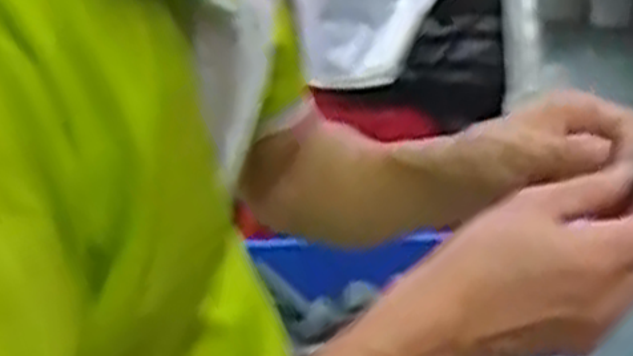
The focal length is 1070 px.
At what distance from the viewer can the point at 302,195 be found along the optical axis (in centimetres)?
72.7

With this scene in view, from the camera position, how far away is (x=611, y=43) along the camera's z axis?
1.03 meters

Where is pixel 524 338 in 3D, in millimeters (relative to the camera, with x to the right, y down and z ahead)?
(89, 69, 459)

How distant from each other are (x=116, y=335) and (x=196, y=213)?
77mm

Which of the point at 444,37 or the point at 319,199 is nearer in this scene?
the point at 319,199

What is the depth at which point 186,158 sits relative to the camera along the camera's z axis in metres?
0.51

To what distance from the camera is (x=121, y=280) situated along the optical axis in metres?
0.49

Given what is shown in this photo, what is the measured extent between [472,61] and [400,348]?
108.9 centimetres

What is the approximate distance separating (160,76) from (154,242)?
0.265 feet

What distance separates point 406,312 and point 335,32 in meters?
1.02

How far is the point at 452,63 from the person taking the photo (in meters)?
1.48

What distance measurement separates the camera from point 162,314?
51.9cm

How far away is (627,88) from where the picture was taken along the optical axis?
951 millimetres

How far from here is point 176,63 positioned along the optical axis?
1.586 ft

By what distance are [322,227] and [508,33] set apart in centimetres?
55.3

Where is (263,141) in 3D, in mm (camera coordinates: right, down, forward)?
(-36, -25, 739)

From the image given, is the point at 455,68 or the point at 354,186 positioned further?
the point at 455,68

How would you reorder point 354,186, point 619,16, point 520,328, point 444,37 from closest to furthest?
point 520,328 < point 354,186 < point 619,16 < point 444,37

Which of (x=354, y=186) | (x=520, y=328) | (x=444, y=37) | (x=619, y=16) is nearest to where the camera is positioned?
(x=520, y=328)

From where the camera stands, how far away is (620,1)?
1.04m

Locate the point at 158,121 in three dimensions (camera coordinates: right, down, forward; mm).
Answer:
(-70, -25, 478)

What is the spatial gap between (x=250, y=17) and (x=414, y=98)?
0.91m
